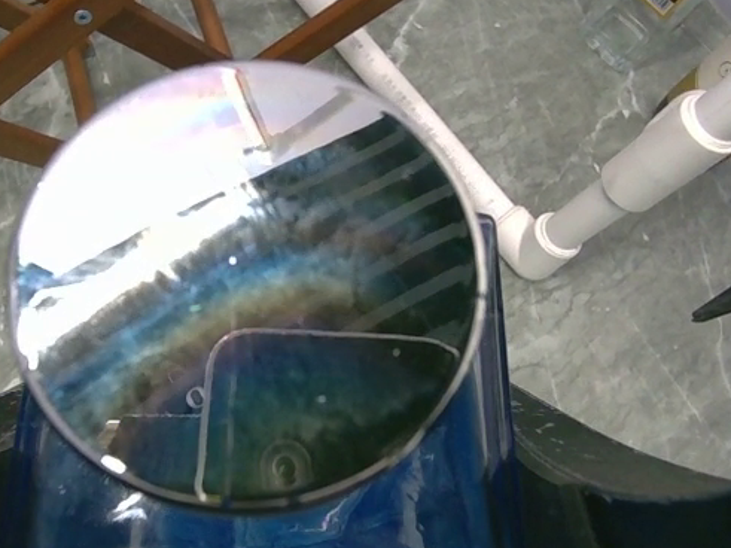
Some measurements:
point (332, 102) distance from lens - 8.3 cm
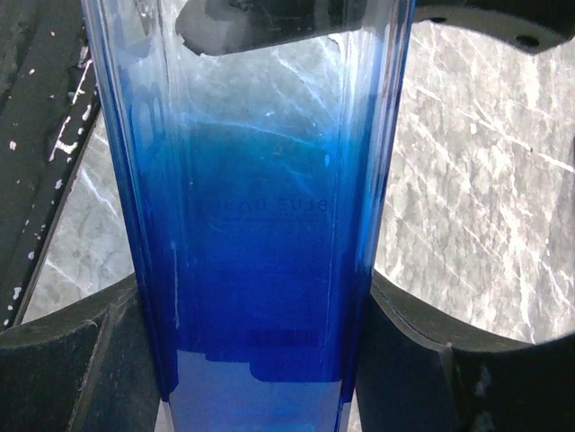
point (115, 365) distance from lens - 8.6 cm
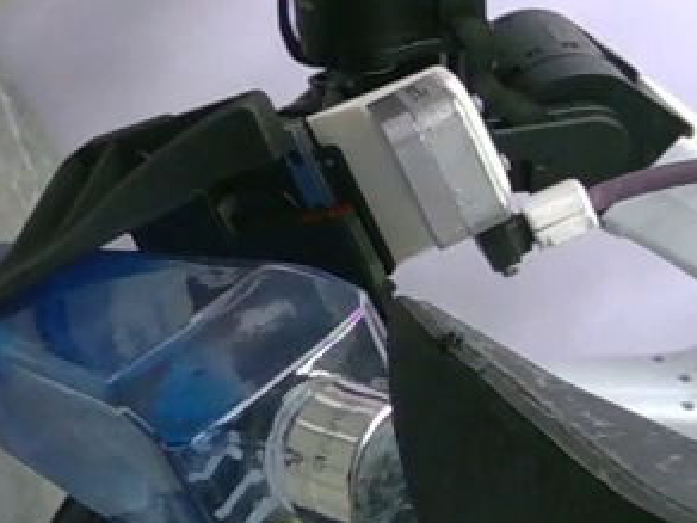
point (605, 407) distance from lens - 11.1 cm
